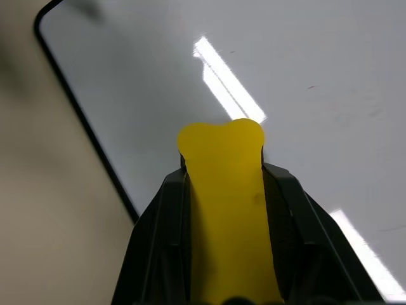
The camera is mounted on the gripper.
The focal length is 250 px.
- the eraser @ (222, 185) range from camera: 0.091m
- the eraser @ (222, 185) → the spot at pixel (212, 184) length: 0.003m
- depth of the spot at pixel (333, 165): 0.107m
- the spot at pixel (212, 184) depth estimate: 0.091m
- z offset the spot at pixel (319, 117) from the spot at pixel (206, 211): 0.024m
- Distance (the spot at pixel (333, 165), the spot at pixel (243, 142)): 0.044m
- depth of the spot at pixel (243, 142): 0.096m
